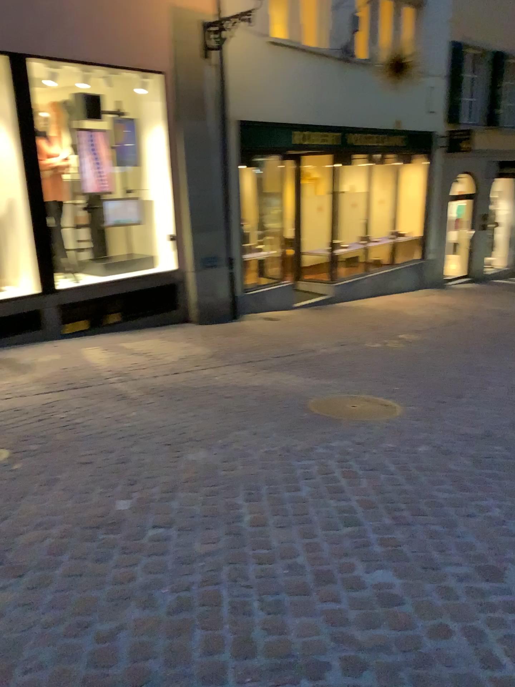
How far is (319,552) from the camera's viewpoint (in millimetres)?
2281

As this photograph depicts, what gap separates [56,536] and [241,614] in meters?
0.91

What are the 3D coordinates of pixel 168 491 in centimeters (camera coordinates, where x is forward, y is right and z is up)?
(279, -43, -76)

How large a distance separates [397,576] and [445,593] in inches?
7.0

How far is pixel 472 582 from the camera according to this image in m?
2.10

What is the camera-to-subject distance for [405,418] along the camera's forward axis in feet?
13.1

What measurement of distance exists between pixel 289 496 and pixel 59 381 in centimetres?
290

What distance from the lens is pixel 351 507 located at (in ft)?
8.72

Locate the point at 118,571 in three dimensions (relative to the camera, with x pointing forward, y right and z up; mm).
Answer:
(2123, -517, -880)

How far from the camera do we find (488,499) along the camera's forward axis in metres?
2.74

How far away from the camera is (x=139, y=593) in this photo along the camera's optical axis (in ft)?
6.56

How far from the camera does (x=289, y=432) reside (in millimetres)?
3654

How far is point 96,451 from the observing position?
3.31 m

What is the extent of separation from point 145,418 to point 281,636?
90.9 inches

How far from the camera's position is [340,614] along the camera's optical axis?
1.91 meters

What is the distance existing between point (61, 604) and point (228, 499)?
95 centimetres

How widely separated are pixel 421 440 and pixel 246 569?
1763mm

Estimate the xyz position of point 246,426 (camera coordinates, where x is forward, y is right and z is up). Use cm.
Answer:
(375, -6, -60)
